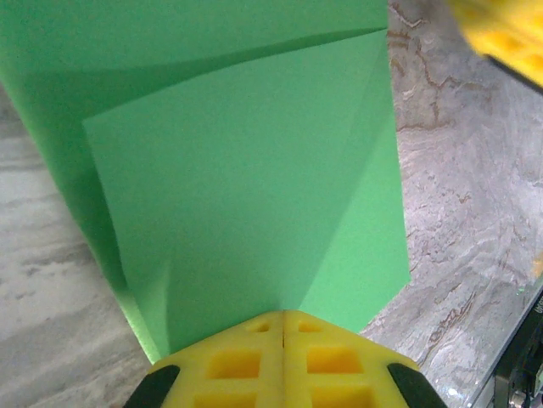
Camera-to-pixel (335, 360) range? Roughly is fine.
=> 72 mm.
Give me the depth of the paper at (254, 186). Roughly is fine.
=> 80 mm.
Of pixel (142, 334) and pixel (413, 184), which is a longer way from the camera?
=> Pixel (413, 184).
